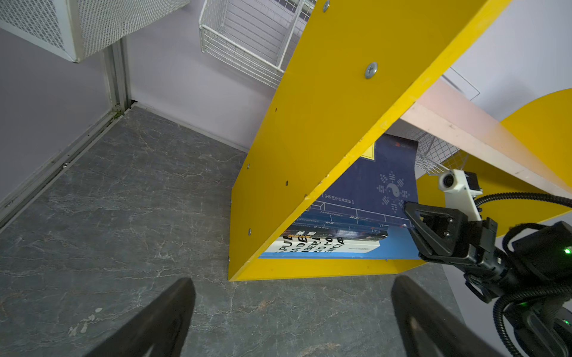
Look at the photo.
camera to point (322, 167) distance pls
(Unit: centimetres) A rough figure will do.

17 centimetres.

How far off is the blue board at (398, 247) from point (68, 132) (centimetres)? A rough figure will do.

75 centimetres.

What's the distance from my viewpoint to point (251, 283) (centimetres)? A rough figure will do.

41 centimetres.

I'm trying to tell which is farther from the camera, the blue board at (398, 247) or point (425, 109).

The blue board at (398, 247).

